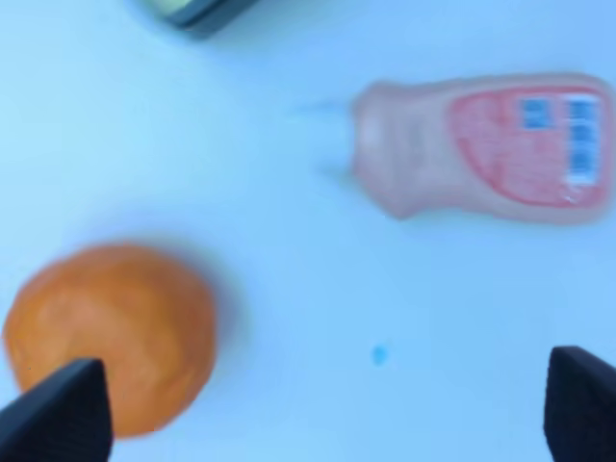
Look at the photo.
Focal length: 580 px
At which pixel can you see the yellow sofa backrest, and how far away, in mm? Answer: I can't spot any yellow sofa backrest.
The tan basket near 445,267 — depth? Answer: No tan basket in view, so I can't say.
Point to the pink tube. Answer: 490,148
